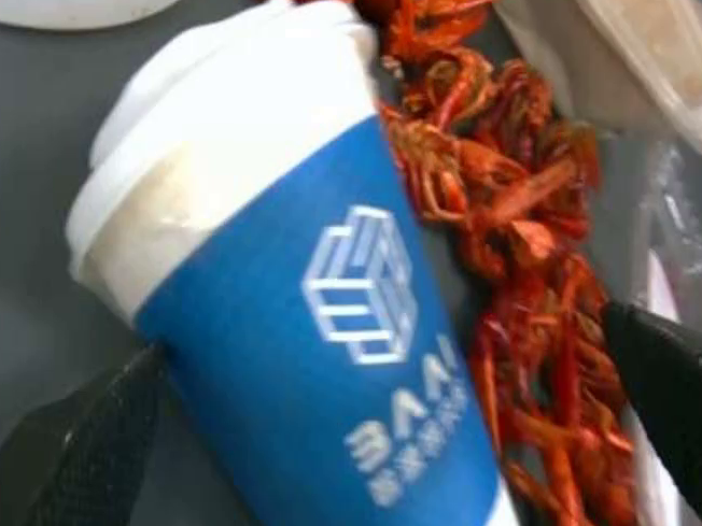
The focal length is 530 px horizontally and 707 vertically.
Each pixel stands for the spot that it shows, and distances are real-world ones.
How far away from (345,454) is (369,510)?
12mm

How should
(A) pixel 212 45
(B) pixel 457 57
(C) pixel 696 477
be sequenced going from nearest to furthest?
(C) pixel 696 477 → (A) pixel 212 45 → (B) pixel 457 57

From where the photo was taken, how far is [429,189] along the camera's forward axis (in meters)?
0.221

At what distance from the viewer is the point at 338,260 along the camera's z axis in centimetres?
10.9

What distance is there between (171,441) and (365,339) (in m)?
0.075

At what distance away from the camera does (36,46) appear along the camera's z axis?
178mm

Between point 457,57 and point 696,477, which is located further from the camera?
point 457,57

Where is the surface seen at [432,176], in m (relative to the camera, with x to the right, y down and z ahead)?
(0.035, -0.027, 0.227)

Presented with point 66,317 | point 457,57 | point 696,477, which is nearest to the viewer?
point 696,477

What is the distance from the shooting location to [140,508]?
141 millimetres

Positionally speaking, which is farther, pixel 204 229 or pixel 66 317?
pixel 66 317

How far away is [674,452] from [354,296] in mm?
64

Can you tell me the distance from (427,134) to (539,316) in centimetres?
7.4

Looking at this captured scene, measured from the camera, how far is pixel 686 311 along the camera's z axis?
0.321m

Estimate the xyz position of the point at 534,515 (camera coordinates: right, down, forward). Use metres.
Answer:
(0.073, 0.076, 0.207)

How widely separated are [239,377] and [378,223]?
0.039 m

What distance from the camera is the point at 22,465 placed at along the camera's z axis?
0.078 meters

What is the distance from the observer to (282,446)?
4.39 inches

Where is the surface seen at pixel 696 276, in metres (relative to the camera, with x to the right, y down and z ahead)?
(0.213, 0.007, 0.328)

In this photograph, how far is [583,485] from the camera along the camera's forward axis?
0.217 meters

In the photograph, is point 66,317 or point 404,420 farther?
point 66,317

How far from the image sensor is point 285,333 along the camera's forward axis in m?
0.106
